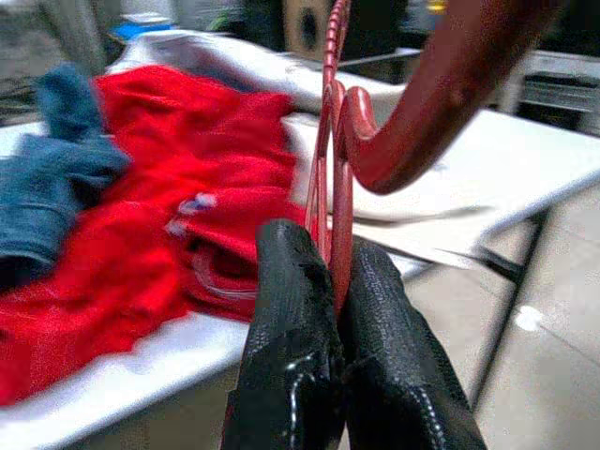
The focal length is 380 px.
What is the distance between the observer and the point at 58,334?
218 millimetres

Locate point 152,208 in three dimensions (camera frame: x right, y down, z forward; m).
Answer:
(-0.106, -0.011, 0.272)

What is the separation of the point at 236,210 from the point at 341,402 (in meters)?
0.225

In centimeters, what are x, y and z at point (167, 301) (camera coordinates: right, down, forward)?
(-8.8, 5.2, 25.1)

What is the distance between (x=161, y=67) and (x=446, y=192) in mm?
306

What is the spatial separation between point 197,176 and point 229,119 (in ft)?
0.297

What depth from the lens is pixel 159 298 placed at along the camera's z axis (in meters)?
0.248

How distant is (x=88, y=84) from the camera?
0.364 meters

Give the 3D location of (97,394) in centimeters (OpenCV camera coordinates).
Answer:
(-11.7, 9.9, 21.9)

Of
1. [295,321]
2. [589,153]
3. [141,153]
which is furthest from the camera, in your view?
[589,153]

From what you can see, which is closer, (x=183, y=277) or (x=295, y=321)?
(x=295, y=321)

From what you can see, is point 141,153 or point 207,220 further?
point 141,153

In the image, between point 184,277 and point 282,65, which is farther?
point 282,65

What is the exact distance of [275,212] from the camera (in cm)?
28.7

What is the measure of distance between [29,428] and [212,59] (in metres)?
0.345

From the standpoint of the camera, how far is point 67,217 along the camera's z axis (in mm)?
240

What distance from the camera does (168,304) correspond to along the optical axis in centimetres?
25.3

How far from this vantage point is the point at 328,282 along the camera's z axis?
2.68 inches

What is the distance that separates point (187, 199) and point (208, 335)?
102mm

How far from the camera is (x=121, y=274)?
0.812 feet

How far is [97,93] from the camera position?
364 mm

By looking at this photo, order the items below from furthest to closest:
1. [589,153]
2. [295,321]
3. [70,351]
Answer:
[589,153]
[70,351]
[295,321]

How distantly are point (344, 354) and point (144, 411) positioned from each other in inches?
7.91
